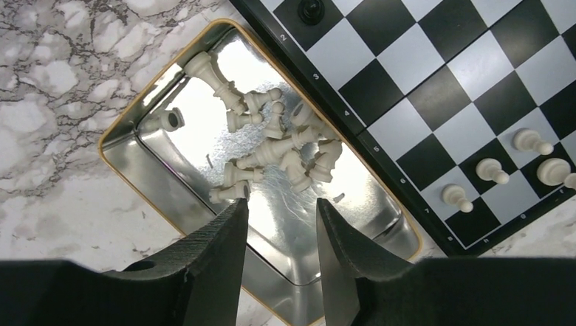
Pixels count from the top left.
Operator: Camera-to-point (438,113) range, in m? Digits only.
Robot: 0.210
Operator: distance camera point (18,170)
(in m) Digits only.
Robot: 0.252
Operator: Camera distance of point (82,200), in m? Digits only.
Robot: 0.259
